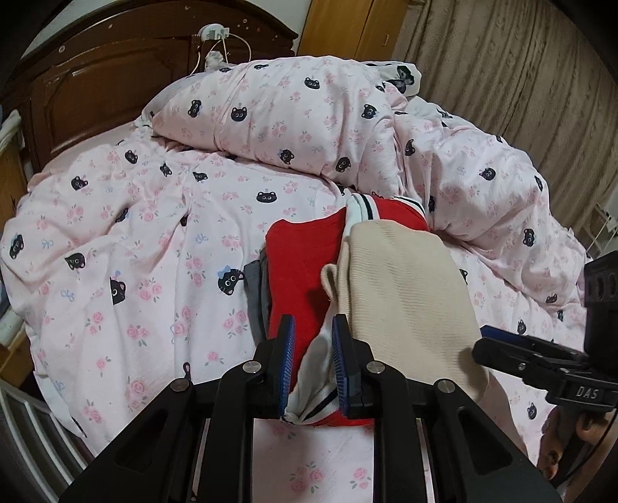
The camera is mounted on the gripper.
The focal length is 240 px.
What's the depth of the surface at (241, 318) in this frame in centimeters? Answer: 21.6cm.
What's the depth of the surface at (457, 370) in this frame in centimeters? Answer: 12.9cm.
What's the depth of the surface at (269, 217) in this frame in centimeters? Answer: 32.8cm.
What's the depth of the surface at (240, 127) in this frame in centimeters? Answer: 37.0cm.
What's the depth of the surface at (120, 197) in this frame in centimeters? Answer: 24.9cm.
